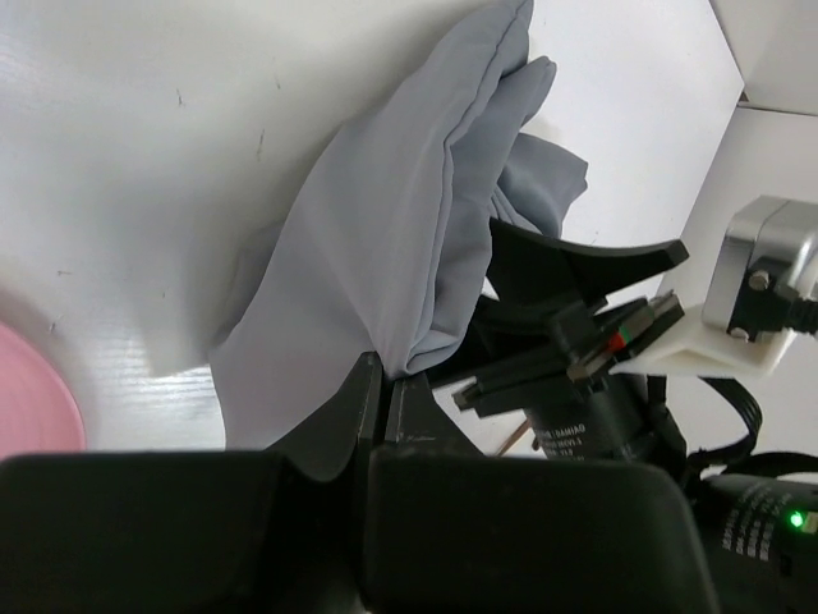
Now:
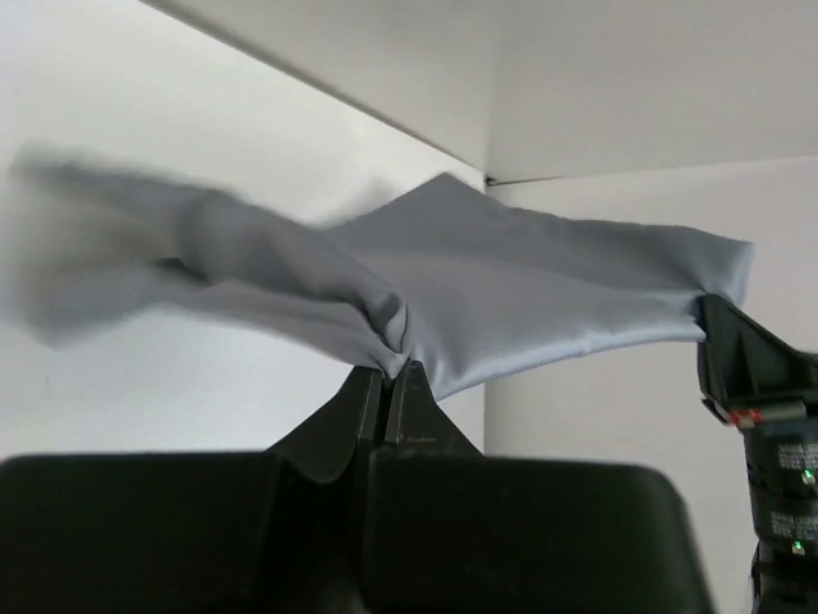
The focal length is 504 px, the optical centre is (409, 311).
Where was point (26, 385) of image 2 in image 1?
[238, 140]
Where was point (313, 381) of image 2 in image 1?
hidden
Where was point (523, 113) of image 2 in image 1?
out of view
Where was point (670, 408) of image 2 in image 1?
out of view
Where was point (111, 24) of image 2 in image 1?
out of view
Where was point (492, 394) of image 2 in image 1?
hidden
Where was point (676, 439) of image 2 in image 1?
out of view
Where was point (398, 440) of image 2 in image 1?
on the gripper
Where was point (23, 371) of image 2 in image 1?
[240, 119]
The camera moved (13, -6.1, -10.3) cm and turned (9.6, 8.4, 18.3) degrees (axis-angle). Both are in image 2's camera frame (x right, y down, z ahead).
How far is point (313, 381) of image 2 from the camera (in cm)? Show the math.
Match in image 1: hidden, so can't triangulate
Depth ≈ 58.6 cm
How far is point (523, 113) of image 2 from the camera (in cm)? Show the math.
Match in image 1: out of view, so can't triangulate
Depth ≈ 64.4 cm
